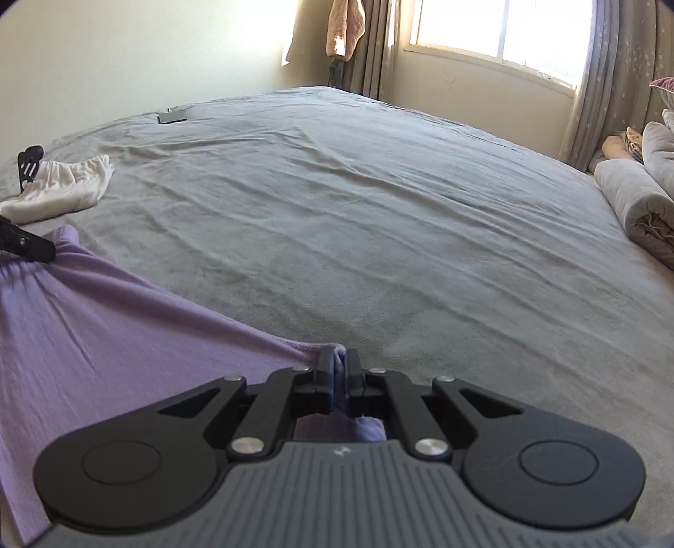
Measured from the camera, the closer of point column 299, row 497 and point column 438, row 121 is point column 299, row 497.
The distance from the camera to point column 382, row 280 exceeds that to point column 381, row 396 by 13.6cm.
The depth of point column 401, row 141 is 62.9cm.
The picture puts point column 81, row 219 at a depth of 24.1cm.
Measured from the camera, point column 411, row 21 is 184.2cm away.
